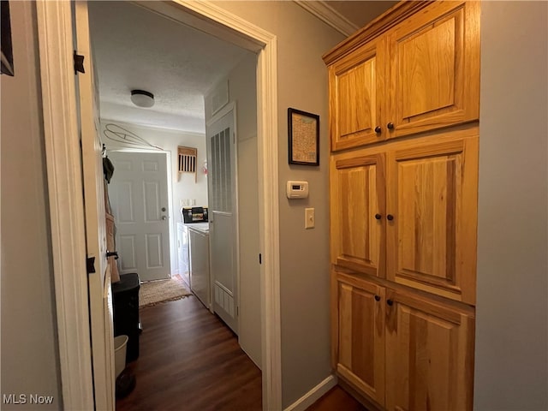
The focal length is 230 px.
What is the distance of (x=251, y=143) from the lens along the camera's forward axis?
1788 millimetres

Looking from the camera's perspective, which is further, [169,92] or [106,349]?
[169,92]

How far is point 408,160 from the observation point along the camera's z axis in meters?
1.13

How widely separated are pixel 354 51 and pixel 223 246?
6.12 feet

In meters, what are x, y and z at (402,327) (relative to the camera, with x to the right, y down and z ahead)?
(0.64, 0.61, 1.18)

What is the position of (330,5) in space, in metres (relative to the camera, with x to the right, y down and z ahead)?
(0.34, -1.20, 1.40)

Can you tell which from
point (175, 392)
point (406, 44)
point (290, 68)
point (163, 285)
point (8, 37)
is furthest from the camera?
point (163, 285)

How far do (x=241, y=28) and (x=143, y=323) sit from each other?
9.17 feet

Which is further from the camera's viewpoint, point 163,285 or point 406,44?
point 163,285

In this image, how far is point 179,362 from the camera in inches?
74.5

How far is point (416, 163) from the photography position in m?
1.10

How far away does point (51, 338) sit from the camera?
770 millimetres

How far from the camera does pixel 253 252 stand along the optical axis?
180cm

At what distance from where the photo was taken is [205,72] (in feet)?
6.86

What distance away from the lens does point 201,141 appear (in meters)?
4.25

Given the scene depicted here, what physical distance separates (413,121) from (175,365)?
7.65ft

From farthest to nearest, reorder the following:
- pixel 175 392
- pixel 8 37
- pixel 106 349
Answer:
pixel 175 392 > pixel 106 349 > pixel 8 37

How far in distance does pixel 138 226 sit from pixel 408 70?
3.89 metres

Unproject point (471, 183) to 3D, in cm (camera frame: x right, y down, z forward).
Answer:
(78, -9, 92)

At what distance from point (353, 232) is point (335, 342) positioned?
0.76 metres

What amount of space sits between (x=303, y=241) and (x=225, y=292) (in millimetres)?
1302

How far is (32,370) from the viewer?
29.3 inches

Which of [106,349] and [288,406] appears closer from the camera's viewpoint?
[106,349]
